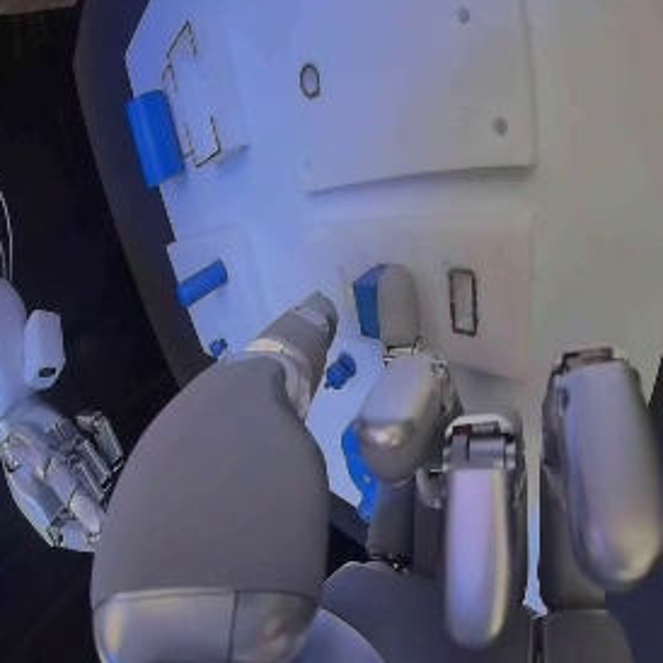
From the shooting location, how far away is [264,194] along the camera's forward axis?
193 millimetres

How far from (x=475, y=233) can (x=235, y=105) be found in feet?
0.474

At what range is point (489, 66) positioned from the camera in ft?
0.282

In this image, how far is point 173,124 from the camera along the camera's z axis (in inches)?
8.68

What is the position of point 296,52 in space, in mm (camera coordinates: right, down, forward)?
(-17, -100, 131)

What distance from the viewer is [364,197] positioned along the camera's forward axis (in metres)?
0.146

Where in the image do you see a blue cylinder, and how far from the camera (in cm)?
(153, 136), 21.3 cm

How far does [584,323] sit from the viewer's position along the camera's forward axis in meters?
0.099

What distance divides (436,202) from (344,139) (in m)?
0.044

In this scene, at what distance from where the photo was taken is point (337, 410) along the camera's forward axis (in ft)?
0.788

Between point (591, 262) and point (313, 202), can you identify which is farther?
point (313, 202)

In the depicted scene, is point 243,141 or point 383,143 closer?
point 383,143

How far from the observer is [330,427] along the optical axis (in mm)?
261

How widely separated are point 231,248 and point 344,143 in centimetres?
11.8

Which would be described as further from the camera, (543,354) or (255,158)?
(255,158)

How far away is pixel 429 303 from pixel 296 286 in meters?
0.095

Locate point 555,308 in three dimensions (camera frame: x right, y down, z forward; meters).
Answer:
(0.082, -0.009, 0.106)

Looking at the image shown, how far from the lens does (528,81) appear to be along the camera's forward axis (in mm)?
81
